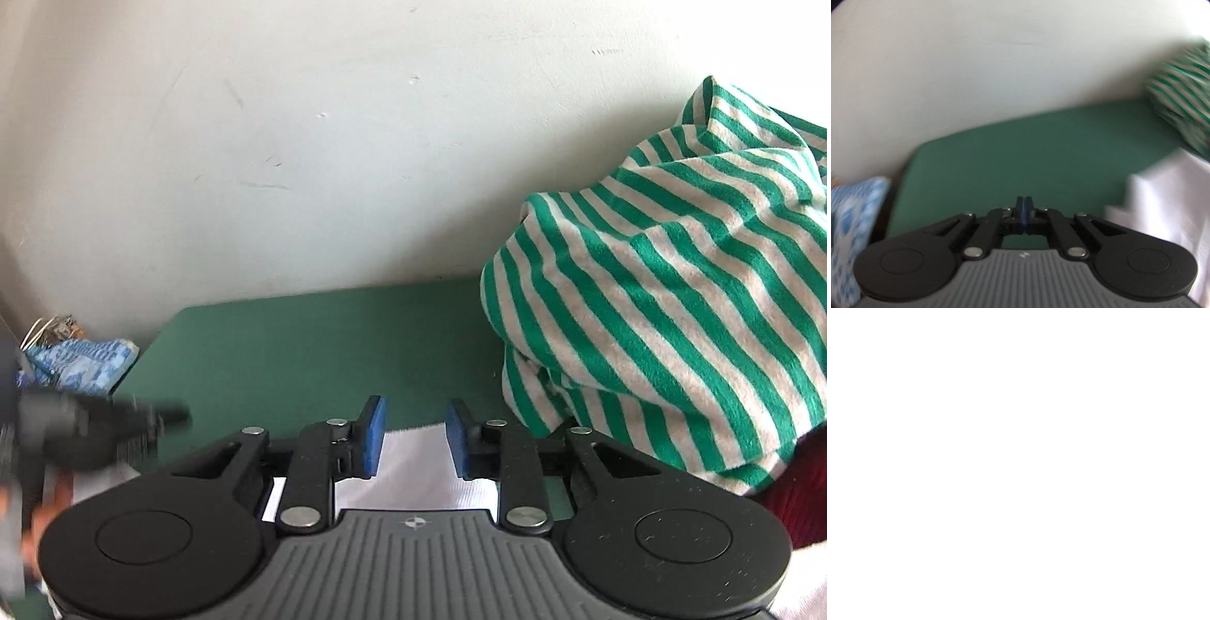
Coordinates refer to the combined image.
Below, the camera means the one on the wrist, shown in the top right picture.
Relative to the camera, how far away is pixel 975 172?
24.0cm

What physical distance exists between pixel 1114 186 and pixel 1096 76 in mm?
189

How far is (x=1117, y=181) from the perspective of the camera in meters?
0.18

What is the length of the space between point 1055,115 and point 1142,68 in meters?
0.19

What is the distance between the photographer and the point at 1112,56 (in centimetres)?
23.2

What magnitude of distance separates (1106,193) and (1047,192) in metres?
0.07

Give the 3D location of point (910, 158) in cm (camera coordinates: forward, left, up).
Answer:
(36.0, 27.1, 0.1)

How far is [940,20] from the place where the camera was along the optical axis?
173mm

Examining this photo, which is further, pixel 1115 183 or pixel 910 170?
pixel 910 170

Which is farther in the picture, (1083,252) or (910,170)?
(910,170)

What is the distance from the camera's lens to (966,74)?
0.25 m

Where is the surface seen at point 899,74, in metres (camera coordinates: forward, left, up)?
(0.221, 0.212, 0.142)

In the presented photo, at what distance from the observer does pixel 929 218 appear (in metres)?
0.20

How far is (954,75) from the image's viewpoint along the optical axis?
245 mm

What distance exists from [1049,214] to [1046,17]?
0.812 feet

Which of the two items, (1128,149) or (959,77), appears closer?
(1128,149)

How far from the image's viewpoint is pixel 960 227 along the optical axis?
79 mm
